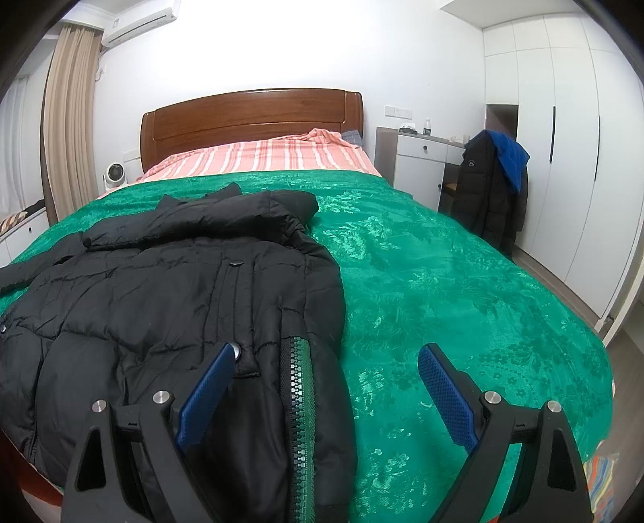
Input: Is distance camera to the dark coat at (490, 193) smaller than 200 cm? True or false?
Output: true
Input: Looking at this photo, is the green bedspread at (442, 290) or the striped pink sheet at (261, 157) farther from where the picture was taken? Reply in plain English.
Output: Of the green bedspread at (442, 290) and the striped pink sheet at (261, 157), the one sitting further away is the striped pink sheet.
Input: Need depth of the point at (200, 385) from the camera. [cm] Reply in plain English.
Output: In camera coordinates, the point at (200, 385) has a depth of 7.5 cm.
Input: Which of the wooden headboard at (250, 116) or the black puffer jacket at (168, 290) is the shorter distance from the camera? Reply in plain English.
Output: The wooden headboard at (250, 116) and the black puffer jacket at (168, 290) differ in depth, and the closer of them is the black puffer jacket.
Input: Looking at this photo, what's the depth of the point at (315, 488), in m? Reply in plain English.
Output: From the lens, the point at (315, 488) is about 0.086 m away.
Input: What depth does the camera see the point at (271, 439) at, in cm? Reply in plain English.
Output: The point at (271, 439) sits 10.0 cm from the camera.
